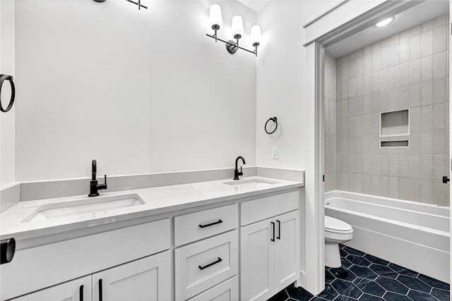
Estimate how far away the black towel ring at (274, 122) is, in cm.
190.8
